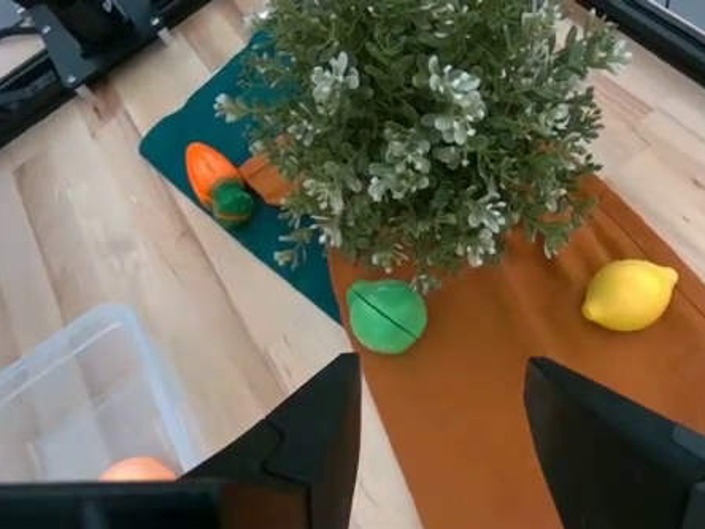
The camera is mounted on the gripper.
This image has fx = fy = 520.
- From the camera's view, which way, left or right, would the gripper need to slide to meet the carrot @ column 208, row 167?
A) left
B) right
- A
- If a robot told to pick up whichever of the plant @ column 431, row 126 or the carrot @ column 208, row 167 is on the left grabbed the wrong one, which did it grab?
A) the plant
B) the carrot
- A
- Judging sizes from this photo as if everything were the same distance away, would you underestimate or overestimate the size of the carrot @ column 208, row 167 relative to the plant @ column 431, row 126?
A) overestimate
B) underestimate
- B
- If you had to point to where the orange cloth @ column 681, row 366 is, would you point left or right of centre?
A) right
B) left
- A
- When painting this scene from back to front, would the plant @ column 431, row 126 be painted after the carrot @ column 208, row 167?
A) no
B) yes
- B
